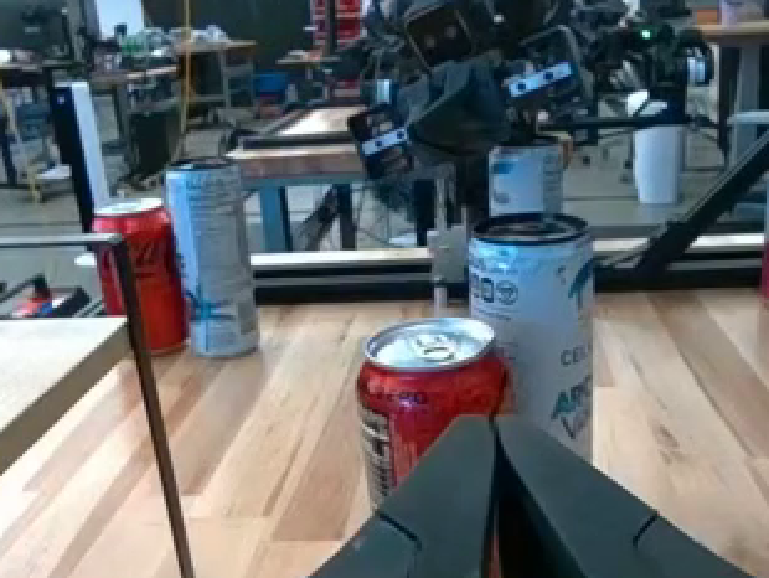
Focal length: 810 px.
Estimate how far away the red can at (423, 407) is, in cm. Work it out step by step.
Physical span ≈ 5.9 cm
Edges: (360, 417), (508, 396)
Span in pixels = √((508 − 360)² + (417 − 396)²) = 149 px
Distance = focal length × physical span / span in pixels = 810 × 5.9 / 149 = 32.1 cm
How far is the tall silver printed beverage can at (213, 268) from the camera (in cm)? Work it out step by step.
Physical span ≈ 15.7 cm
Edges: (201, 161), (223, 355)
Span in pixels = √((223 − 201)² + (355 − 161)²) = 195 px
Distance = focal length × physical span / span in pixels = 810 × 15.7 / 195 = 65.2 cm
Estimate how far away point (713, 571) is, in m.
0.064
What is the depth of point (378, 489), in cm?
33.0
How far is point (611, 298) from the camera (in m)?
0.736
